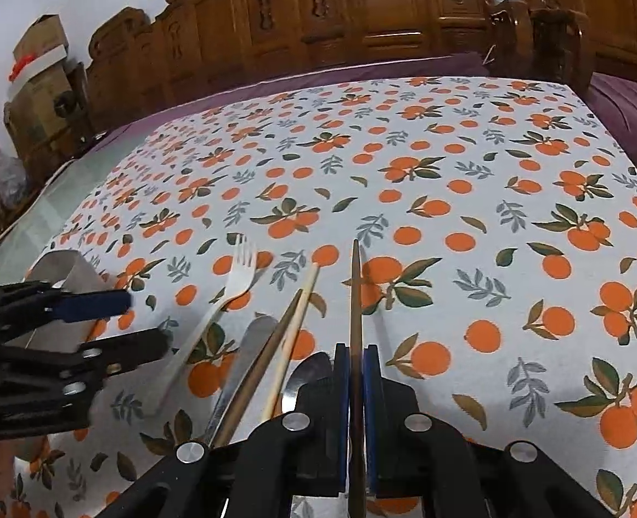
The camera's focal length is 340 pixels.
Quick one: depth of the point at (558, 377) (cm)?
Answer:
13.8 cm
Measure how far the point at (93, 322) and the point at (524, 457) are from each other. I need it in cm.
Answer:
33.8 cm
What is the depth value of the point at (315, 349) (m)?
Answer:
0.196 m
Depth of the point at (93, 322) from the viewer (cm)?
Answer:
26.8 cm
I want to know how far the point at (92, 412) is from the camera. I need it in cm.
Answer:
20.1 cm
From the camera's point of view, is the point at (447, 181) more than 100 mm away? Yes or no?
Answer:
yes
